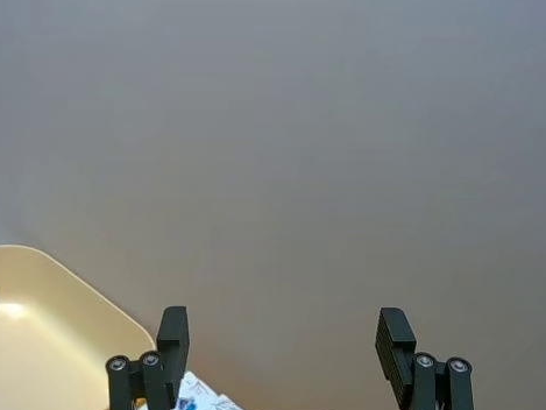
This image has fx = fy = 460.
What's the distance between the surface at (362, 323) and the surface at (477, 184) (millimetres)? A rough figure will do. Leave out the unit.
127
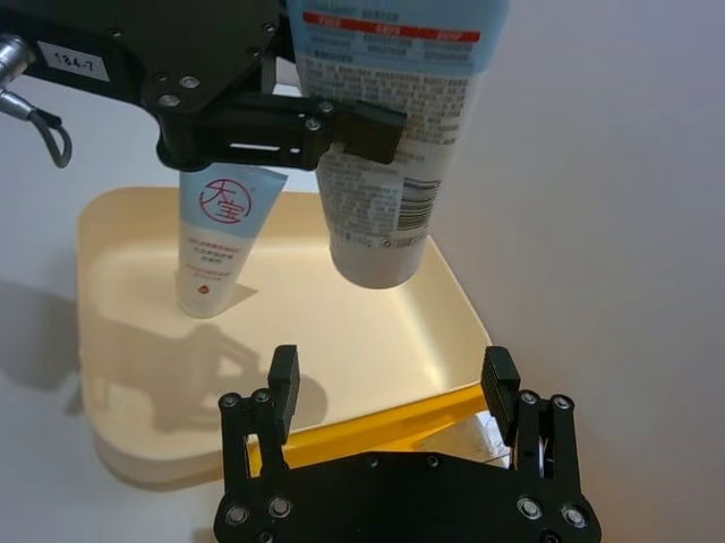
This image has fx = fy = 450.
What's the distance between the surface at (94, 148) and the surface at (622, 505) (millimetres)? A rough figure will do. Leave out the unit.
624
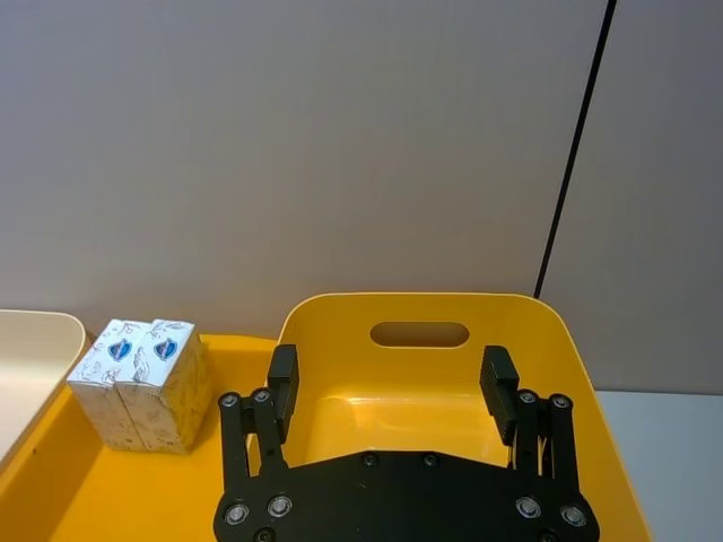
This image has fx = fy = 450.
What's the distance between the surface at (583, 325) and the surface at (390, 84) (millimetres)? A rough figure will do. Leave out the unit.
245
